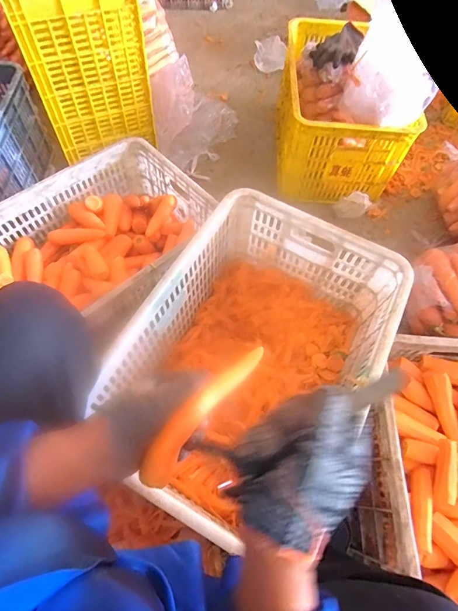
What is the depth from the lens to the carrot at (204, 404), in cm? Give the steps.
Opposite edges: (257, 347), (150, 487)
Actual size across the line of sight: about 18.4 cm
Size in pixels = sqrt((257 - 150)^2 + (487 - 347)^2) = 176 px
Focal length: about 350 px
Distance = focal length * actual size / size in pixels = 350 * 18.4 / 176 = 36.6 cm
